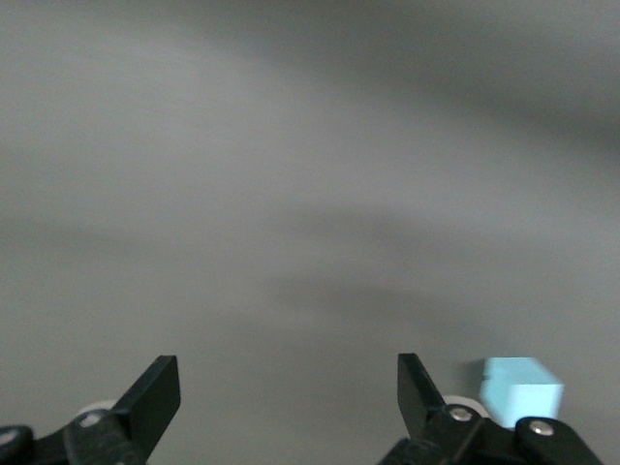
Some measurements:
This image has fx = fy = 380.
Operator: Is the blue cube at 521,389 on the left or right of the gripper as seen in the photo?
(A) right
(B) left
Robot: A
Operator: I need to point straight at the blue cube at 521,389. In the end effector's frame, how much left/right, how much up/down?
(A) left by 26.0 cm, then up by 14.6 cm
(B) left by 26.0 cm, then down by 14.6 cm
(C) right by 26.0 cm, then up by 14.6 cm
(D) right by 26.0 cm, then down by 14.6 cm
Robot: D
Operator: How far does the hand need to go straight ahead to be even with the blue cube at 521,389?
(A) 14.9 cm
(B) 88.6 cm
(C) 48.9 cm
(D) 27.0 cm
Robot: D
